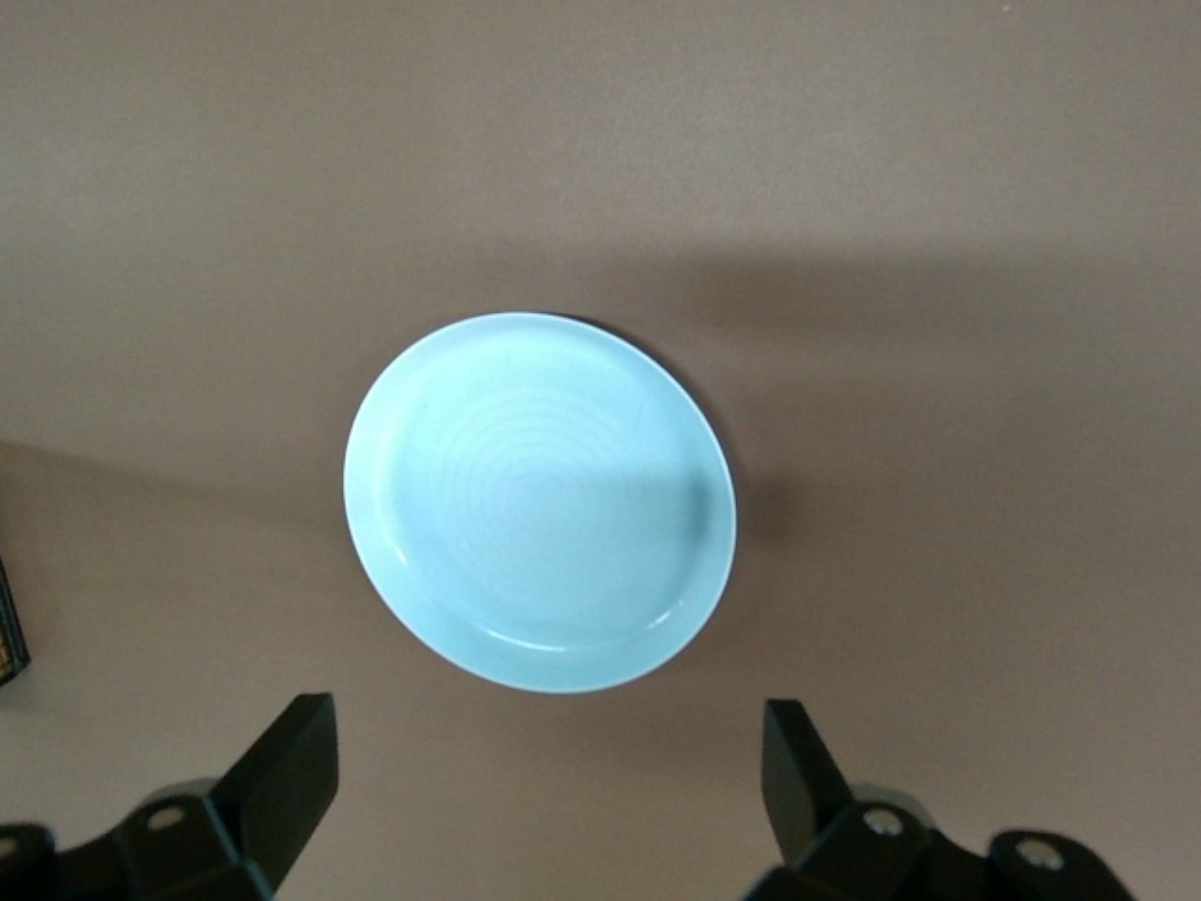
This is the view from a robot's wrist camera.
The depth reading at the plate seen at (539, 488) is 34.3 centimetres.
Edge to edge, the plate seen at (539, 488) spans 18.6 centimetres.
